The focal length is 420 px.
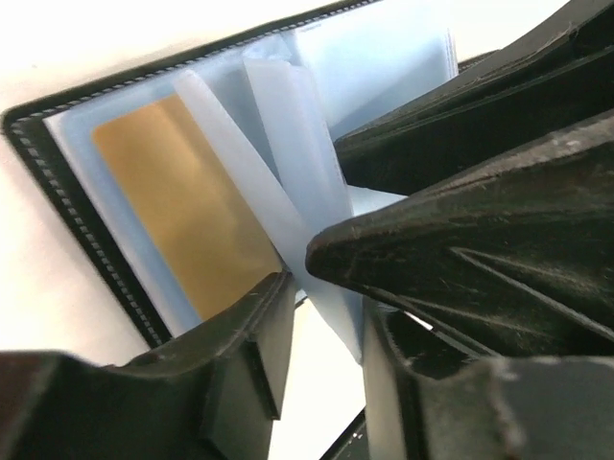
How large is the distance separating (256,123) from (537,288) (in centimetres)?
9.3

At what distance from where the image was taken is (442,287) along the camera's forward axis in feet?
0.311

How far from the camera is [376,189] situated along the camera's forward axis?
0.138 metres

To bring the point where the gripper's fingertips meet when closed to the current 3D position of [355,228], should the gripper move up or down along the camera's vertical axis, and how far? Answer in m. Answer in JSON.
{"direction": "up", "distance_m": 0.019}

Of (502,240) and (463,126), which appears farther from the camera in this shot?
(463,126)

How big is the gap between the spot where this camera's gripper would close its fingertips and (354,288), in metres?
0.047

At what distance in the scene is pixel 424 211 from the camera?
8.6 cm

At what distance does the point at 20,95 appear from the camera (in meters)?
0.110

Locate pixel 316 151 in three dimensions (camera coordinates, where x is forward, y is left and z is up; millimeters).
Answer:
(118, -3, 22)

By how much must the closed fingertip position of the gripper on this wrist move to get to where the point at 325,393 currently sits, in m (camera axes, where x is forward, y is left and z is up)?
(0.055, -0.003, -0.062)

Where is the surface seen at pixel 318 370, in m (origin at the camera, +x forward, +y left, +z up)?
(0.197, -0.006, -0.067)

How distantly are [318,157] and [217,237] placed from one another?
0.152 ft

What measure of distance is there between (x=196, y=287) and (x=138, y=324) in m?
0.022

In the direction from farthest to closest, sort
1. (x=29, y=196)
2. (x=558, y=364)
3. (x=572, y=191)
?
(x=29, y=196) → (x=572, y=191) → (x=558, y=364)

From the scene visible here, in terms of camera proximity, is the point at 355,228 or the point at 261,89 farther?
the point at 261,89

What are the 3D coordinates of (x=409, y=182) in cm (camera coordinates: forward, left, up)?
(13.4, -3.4, 1.6)

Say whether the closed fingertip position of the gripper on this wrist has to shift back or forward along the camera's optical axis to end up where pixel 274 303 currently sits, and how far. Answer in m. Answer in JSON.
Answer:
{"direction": "back", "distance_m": 0.038}

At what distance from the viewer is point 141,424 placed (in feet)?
0.132

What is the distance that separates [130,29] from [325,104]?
2.49 inches

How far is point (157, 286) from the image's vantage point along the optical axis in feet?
0.447

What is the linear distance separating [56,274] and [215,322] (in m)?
0.058

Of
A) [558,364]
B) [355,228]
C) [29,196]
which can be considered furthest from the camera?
[29,196]

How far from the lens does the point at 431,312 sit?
99 mm

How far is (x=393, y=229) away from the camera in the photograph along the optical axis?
8.9 centimetres

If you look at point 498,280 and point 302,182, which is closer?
point 498,280

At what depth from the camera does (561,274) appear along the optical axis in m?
0.083

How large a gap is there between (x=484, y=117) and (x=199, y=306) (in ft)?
0.356
